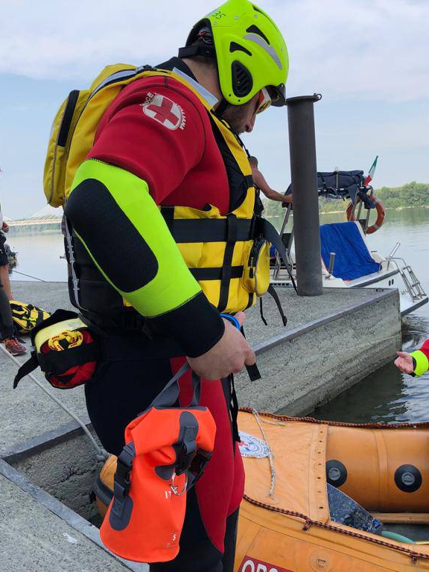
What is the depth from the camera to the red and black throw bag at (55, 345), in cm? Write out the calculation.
Edges: (19, 368), (95, 367)
True size across the view: about 18.8 cm
Size in the image = sqrt((95 - 19)^2 + (368 - 367)^2) = 76 px
Focal length: about 570 px
Distance from the camera = focal length * true size / size in the image = 570 * 18.8 / 76 = 141.0 cm
